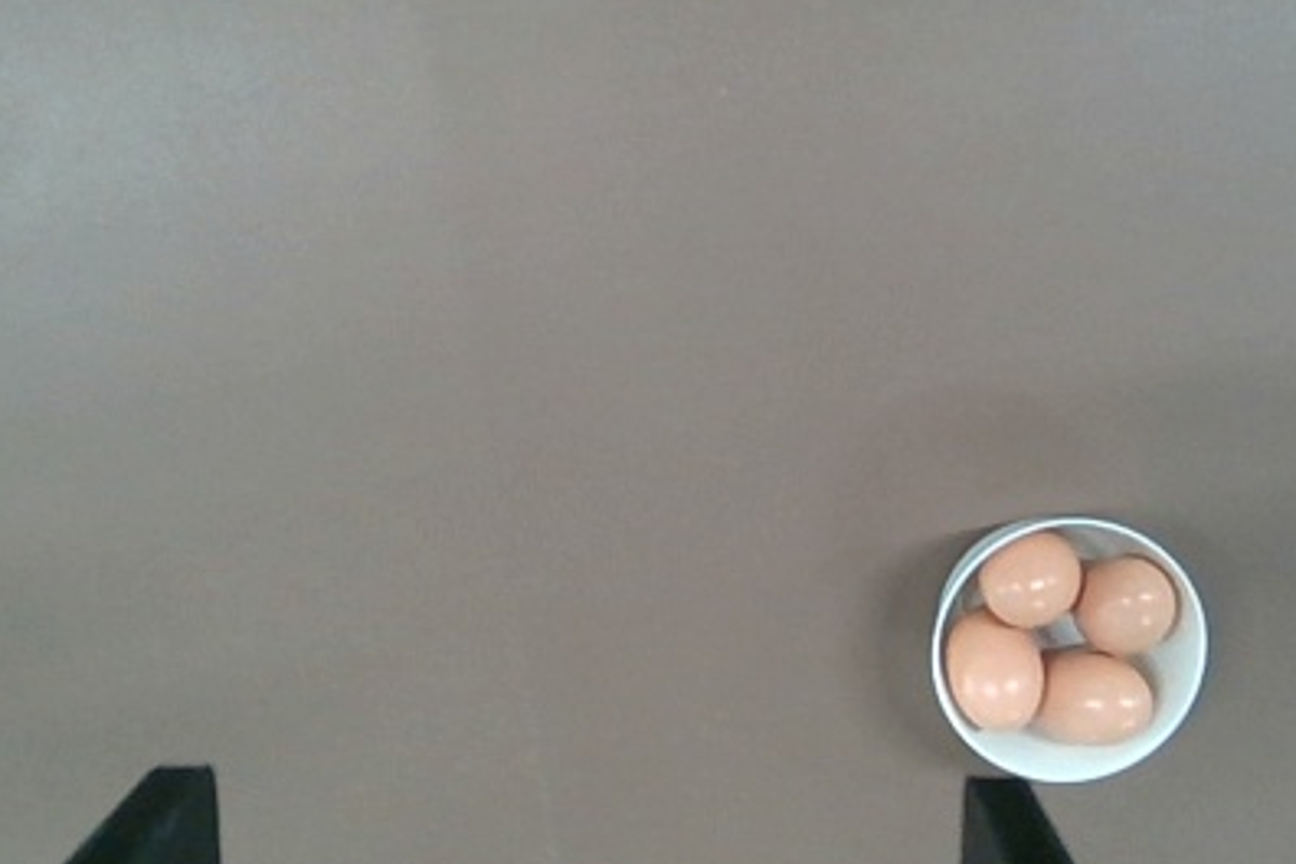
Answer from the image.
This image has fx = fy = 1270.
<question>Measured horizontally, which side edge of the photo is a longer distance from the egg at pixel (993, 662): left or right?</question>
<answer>Left</answer>
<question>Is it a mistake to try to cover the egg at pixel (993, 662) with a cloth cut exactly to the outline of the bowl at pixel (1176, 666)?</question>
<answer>No</answer>
